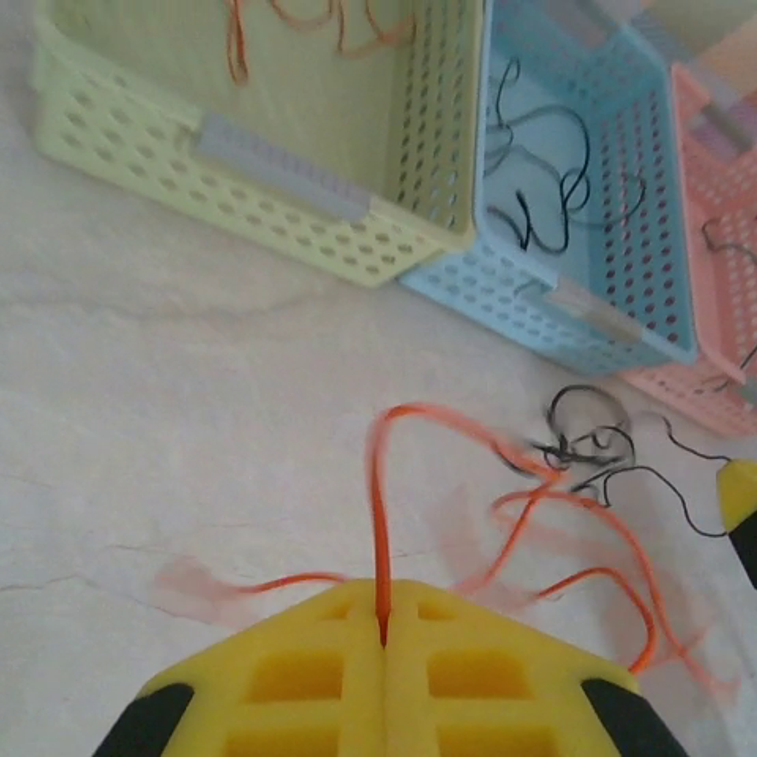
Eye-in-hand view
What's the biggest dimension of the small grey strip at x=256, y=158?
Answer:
I make the small grey strip at x=256, y=158 about 0.077 m.
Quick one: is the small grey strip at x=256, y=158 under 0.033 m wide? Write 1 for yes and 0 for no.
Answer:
1
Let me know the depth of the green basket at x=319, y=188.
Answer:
The green basket at x=319, y=188 sits about 0.267 m away.
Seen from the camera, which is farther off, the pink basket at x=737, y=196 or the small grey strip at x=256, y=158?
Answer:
That would be the pink basket.
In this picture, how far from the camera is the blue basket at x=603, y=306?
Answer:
About 0.365 m.
